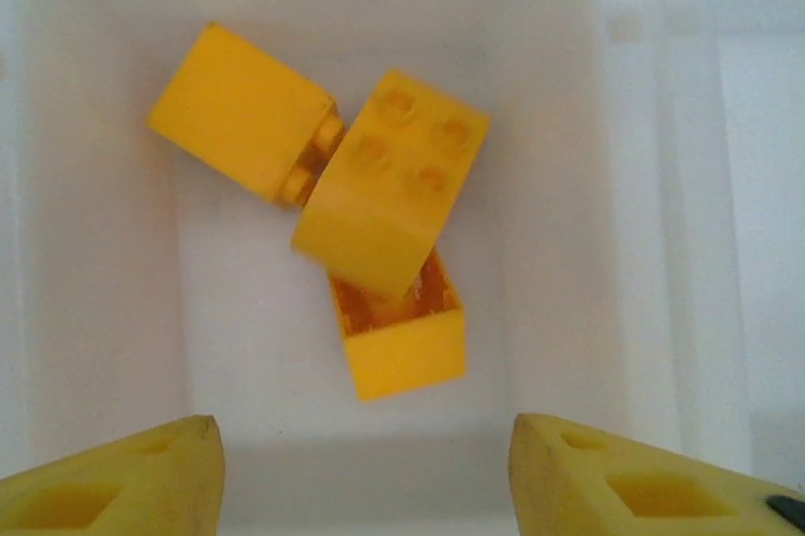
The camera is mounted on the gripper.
**Question:** Not the pixel distance, the real one: how far is the yellow brick near [404, 343] from the yellow lego near [234, 107]?
A) 157 mm
B) 74 mm
**Answer:** B

**Question:** How wide does the hand have to open to take the yellow lego near [234, 107]?
A) 50 mm
B) 81 mm
C) 31 mm
D) 19 mm
**Answer:** C

**Question:** Figure out the length of the yellow lego near [234, 107].
A) 65 mm
B) 44 mm
**Answer:** B

